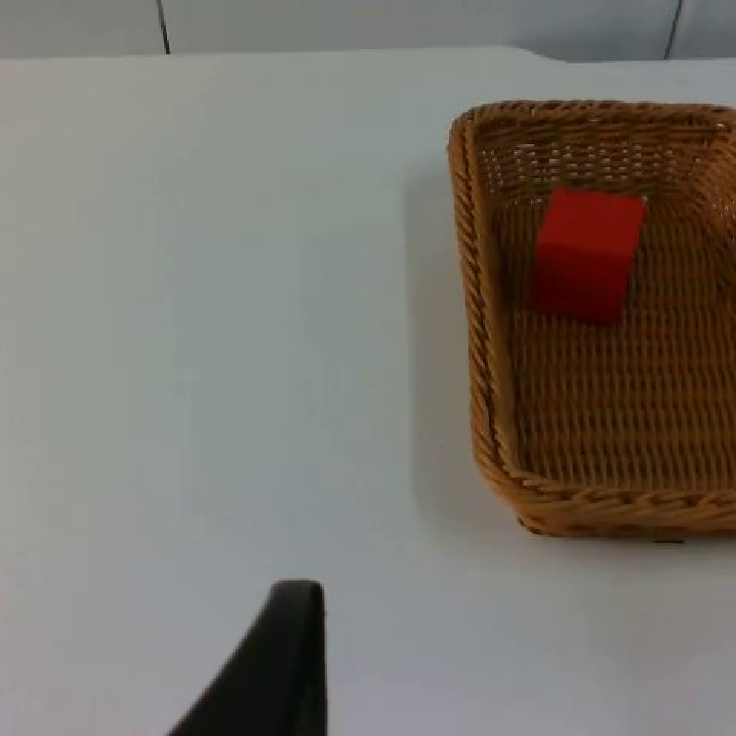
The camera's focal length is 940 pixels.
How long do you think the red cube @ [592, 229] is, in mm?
approximately 68 millimeters
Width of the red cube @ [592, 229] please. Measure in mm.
approximately 48 millimeters
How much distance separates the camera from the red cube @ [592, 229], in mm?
approximately 495 millimeters
